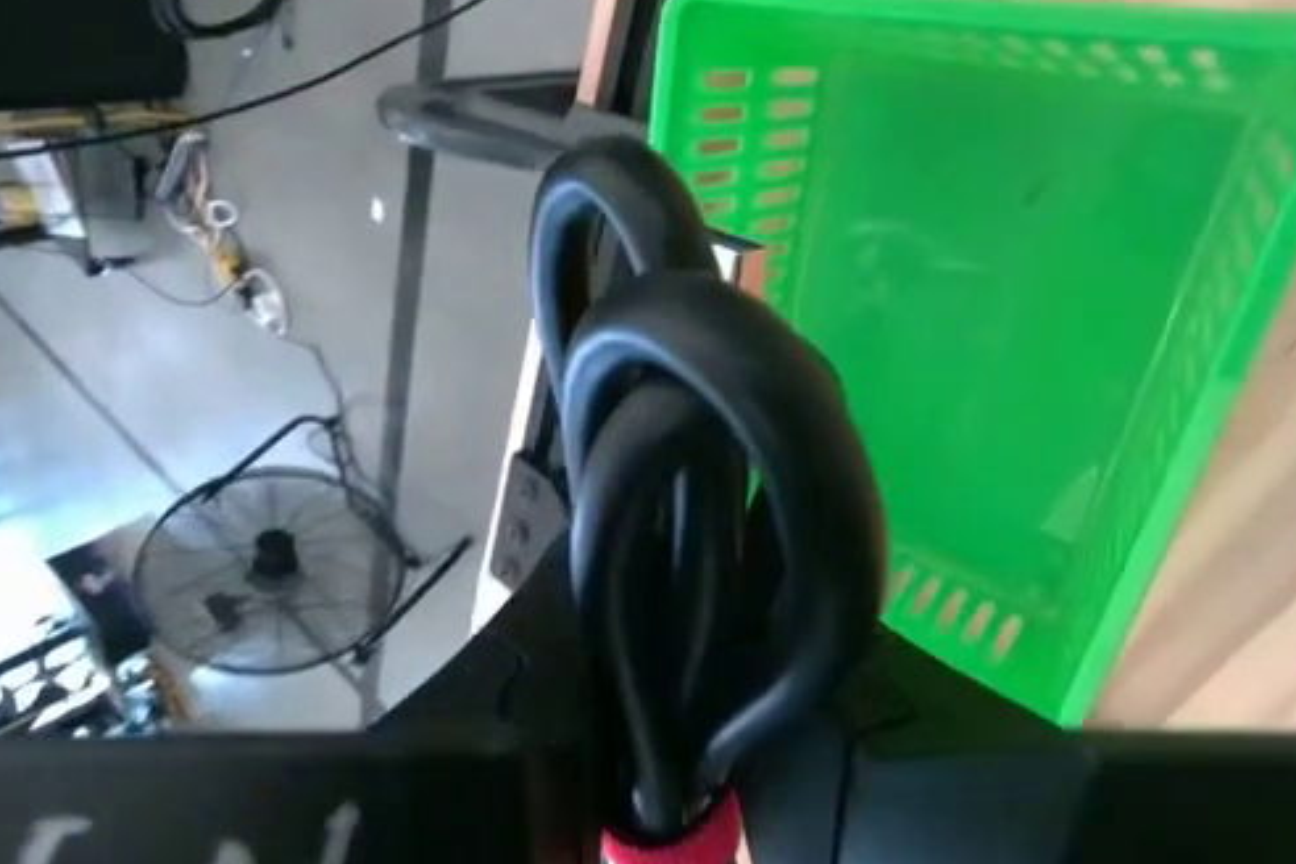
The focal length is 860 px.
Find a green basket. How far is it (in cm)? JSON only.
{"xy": [1026, 175], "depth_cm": 18.9}
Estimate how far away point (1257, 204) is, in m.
0.14
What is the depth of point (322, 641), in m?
1.91
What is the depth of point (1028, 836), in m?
0.04
